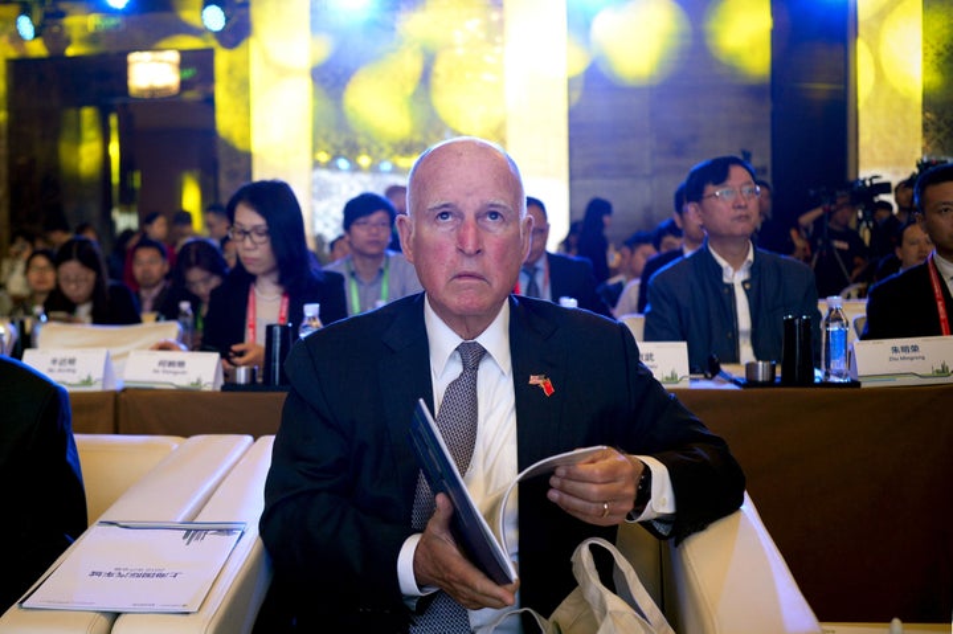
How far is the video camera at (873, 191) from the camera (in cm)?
754.9
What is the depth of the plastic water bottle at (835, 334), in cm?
304.5
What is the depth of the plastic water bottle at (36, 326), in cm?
471.1
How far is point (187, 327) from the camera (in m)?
5.195
